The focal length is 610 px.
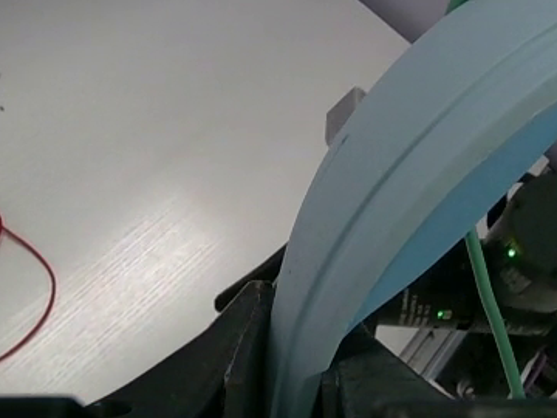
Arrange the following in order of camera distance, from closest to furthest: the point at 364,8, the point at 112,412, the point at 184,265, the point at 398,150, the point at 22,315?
the point at 112,412 → the point at 398,150 → the point at 22,315 → the point at 184,265 → the point at 364,8

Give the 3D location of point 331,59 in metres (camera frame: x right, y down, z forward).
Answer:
(0.070, -0.194, 0.791)

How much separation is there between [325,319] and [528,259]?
20.7cm

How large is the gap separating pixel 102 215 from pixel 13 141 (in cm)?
12.1

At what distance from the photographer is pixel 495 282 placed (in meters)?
0.30

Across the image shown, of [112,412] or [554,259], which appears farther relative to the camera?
[554,259]

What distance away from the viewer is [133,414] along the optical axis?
0.231 feet

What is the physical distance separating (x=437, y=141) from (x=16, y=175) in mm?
590

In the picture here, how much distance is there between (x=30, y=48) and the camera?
687mm

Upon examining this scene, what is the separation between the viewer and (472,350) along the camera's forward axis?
61.9cm

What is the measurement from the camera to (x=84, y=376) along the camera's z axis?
0.53 metres

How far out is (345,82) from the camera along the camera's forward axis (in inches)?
30.60

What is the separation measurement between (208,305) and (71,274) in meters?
0.13

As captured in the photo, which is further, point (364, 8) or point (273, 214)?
point (364, 8)

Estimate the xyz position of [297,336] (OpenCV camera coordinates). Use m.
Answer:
(0.003, 0.021, 0.099)

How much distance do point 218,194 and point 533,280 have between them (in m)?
0.42

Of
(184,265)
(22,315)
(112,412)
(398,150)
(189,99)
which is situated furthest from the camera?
(189,99)

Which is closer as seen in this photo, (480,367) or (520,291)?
(520,291)

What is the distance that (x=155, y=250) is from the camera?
606mm

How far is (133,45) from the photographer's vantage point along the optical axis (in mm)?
724

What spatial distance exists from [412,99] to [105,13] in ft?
2.33

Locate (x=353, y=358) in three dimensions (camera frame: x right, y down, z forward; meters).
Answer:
(0.012, 0.023, 0.093)

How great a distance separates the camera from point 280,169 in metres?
0.69
